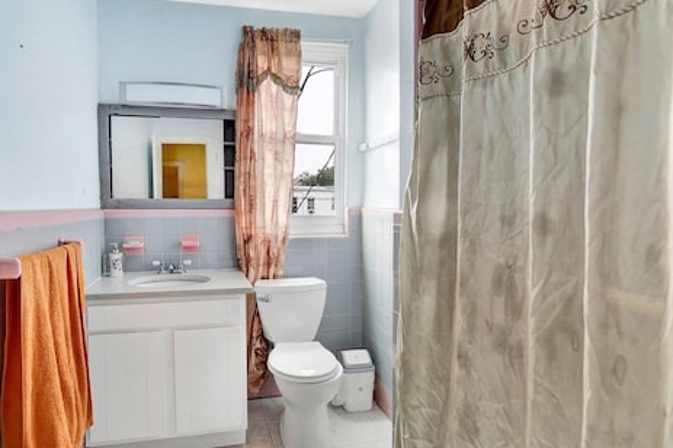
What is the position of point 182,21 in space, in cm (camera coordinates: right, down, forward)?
(-97, -128, 262)

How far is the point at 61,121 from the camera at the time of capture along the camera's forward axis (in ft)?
6.18

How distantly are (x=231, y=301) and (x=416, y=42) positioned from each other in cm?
159

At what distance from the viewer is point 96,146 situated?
252 cm

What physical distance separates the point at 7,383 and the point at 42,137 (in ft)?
2.98

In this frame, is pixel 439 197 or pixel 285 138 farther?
pixel 285 138

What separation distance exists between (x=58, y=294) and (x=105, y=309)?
72cm

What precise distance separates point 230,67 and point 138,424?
207 centimetres

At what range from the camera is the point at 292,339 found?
265 centimetres

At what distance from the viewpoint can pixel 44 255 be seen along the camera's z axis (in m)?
1.41

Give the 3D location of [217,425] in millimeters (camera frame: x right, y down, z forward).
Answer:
(-605, 1016, 2282)

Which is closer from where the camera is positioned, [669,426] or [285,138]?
[669,426]

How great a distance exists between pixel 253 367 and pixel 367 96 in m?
1.90

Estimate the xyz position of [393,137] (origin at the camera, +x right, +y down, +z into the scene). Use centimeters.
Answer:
(32, -49, 239)

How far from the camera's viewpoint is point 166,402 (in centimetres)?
223

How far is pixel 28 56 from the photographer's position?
149cm

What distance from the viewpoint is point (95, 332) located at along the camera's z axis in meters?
2.14

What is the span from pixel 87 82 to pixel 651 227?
103 inches

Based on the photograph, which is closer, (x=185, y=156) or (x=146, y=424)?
(x=146, y=424)

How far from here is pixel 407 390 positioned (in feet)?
3.90

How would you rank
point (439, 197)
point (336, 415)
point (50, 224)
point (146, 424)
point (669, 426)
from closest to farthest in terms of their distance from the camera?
point (669, 426), point (439, 197), point (50, 224), point (146, 424), point (336, 415)

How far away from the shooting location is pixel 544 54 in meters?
0.71

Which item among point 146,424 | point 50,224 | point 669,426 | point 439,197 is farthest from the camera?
point 146,424
